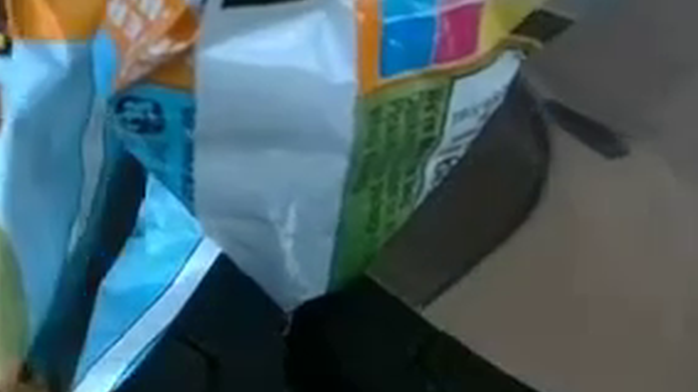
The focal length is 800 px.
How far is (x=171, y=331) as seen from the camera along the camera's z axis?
75 mm

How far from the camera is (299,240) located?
84 mm

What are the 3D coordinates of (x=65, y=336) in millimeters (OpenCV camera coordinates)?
(-39, 20, 108)

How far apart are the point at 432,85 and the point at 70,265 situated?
0.054 metres

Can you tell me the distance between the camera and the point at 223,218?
0.083 metres

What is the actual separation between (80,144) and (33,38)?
1.5 cm

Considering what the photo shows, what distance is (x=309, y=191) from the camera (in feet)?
0.270

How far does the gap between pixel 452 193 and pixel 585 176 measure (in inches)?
1.08

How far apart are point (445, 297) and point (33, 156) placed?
101 mm

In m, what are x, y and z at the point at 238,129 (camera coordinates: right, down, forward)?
(-0.011, -0.007, 0.079)

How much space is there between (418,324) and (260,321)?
0.015m

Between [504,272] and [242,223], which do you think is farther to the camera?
[504,272]

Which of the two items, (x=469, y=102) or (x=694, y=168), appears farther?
(x=694, y=168)

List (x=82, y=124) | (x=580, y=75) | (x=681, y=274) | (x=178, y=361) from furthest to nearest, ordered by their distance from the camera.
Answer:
1. (x=681, y=274)
2. (x=580, y=75)
3. (x=82, y=124)
4. (x=178, y=361)

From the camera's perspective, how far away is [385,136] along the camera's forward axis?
82 mm

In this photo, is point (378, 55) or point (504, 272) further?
point (504, 272)

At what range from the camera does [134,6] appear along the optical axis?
3.30 inches

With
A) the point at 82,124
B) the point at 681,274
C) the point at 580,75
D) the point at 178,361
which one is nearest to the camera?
the point at 178,361

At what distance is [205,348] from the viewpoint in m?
0.072

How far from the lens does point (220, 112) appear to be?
3.07 inches

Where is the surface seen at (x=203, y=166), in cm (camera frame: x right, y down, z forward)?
(-1.5, -0.3, 8.0)

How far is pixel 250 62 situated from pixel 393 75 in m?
0.014

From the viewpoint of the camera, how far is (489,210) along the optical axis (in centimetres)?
15.8
